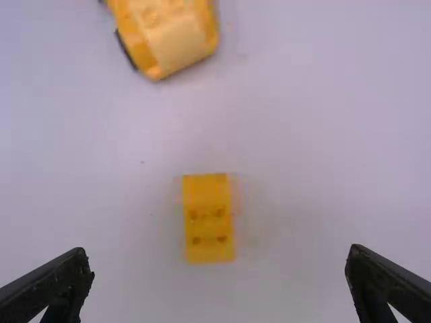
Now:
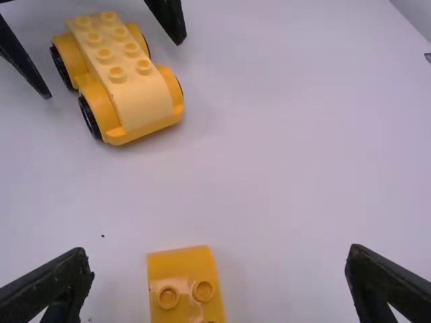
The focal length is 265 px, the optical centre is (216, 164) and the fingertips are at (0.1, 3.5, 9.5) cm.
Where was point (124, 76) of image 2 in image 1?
[157, 19]
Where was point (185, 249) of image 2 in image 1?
[207, 176]
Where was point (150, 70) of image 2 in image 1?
[182, 8]
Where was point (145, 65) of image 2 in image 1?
[177, 3]
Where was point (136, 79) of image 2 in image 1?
[168, 21]
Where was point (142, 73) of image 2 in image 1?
[174, 12]
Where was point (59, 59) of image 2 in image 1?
out of view
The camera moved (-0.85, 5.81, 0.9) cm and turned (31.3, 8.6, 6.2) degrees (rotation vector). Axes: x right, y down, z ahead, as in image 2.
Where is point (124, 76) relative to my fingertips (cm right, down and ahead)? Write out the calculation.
In image 1: (157, 19)
Lens distortion: small
With the camera's turn undone = (157, 19) rotated by (-31.3, -8.6, -6.2) degrees = (116, 182)
Parallax in y = 182 - 76 = 106 px
Pixels from centre = 182 - 164 = 18 px
Depth = (focal length · move down - pixels from centre · move ahead) / parallax = (265 · 5.81 - 18 · 0.9) / 106 = (1539.65 - 16.2) / 106 = 1523.45 / 106 = 14.4 cm
Right of the camera = (x - centre x) · depth / focal length = (124 - 216) · 14.4 / 265 = -5.0 cm
Down from the camera = (y - centre y) · depth / focal length = (76 - 164) · 14.4 / 265 = -4.8 cm
Offset = (right, down, depth) - fingertips = (-5.0, -4.8, 14.4) - (0.1, 3.5, 9.5) = (-5.1, -8.3, 4.9) cm
Between the fingers? no
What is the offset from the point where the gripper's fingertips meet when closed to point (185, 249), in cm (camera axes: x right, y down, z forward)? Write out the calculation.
In image 1: (207, 176)
Lens distortion: small
With the camera's turn undone = (207, 176) rotated by (-31.3, -8.6, -6.2) degrees = (170, 348)
Parallax in y = 348 - 249 = 99 px
Pixels from centre = 348 - 164 = 184 px
Depth = (focal length · move down - pixels from centre · move ahead) / parallax = (265 · 5.81 - 184 · 0.9) / 99 = (1539.65 - 165.6) / 99 = 1374.05 / 99 = 13.9 cm
Right of the camera = (x - centre x) · depth / focal length = (185 - 216) · 13.9 / 265 = -1.6 cm
Down from the camera = (y - centre y) · depth / focal length = (249 - 164) · 13.9 / 265 = 4.5 cm
Offset = (right, down, depth) - fingertips = (-1.6, 4.5, 13.9) - (0.1, 3.5, 9.5) = (-1.7, 1.0, 4.4) cm
Between the fingers? no
